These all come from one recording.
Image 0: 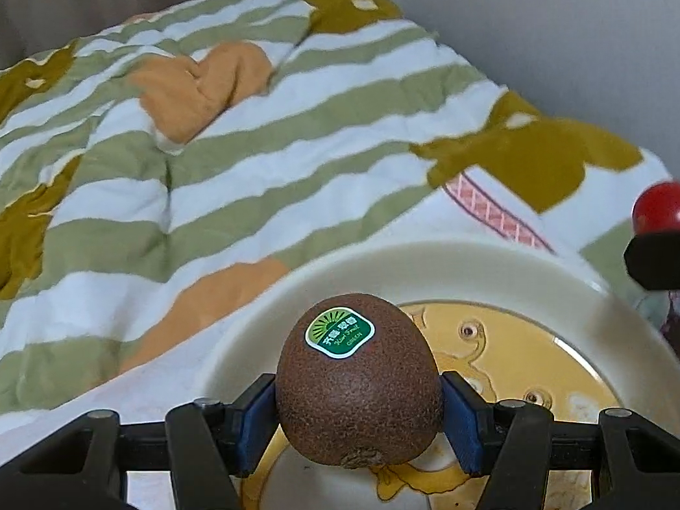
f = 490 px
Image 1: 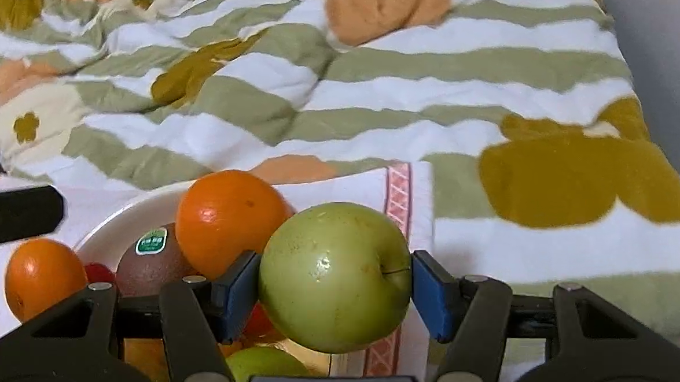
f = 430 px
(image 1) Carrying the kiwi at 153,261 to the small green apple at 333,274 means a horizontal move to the right in the frame.
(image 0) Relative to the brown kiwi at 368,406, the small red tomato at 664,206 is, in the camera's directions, 95 millimeters right, 57 millimeters up and 3 millimeters forward.
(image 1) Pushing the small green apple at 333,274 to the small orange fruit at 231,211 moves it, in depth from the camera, farther
